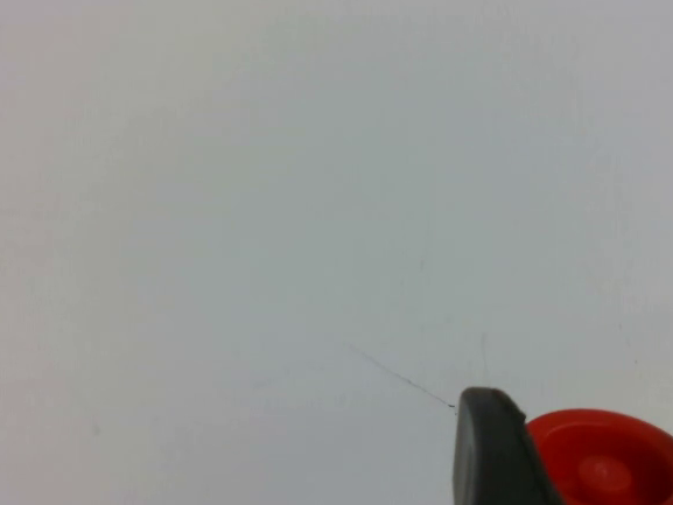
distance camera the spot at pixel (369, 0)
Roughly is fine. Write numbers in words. fifty-two centimetres
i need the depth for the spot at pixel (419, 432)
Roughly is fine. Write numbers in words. fifty-seven centimetres
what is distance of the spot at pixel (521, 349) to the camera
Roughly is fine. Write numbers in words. sixty-two centimetres
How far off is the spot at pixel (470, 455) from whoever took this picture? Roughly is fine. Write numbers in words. nine centimetres
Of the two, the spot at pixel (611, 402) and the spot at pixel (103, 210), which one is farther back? the spot at pixel (611, 402)
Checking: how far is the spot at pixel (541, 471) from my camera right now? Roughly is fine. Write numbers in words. nine centimetres
